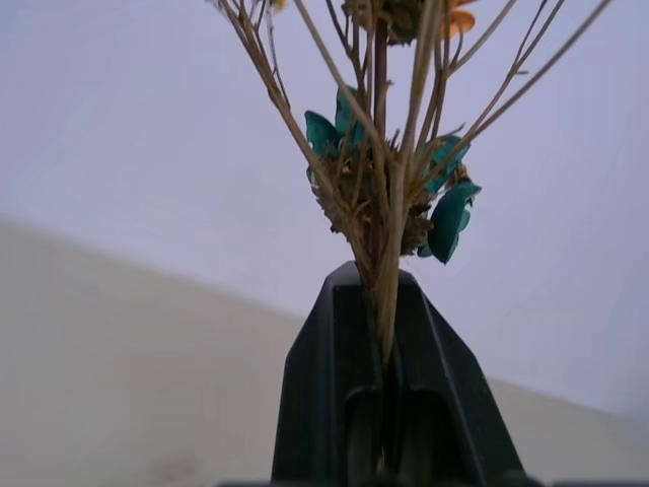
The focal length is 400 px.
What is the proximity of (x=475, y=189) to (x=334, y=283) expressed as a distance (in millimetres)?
36

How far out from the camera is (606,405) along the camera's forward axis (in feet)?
2.643

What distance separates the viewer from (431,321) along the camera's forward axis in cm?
7.2

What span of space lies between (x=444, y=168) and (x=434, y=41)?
0.98 inches

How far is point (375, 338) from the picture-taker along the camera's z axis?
6.5 cm

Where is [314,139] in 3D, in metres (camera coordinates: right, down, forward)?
(-0.002, -0.023, 0.089)

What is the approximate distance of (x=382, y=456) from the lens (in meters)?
0.068

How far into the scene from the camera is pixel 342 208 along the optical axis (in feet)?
0.263

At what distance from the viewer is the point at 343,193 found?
0.084 metres

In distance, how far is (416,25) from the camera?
78 mm

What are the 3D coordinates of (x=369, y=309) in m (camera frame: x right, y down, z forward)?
(0.008, 0.012, 0.071)

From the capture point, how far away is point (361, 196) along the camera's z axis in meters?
0.082

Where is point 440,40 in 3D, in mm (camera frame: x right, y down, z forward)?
(23, -40, 78)

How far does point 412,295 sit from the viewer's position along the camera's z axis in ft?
0.260
